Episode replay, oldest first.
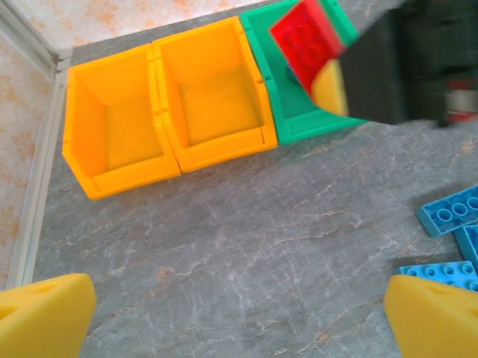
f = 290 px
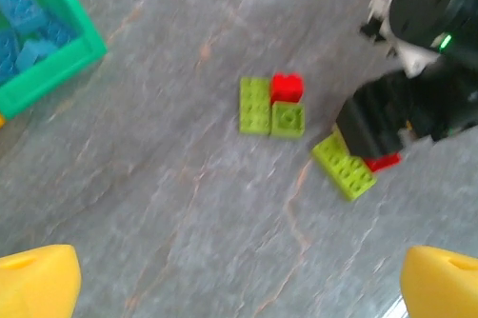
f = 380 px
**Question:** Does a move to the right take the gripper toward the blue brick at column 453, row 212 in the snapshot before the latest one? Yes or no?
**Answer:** Yes.

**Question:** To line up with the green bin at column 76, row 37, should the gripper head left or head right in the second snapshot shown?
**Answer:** Left.

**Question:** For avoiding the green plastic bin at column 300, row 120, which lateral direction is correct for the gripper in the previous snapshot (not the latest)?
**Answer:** Left.

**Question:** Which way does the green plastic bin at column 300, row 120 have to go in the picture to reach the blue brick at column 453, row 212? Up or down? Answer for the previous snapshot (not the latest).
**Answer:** Down.

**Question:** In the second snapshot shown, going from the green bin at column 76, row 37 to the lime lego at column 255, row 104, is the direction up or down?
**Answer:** Down.

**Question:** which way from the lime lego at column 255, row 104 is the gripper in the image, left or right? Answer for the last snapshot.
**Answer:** Left.

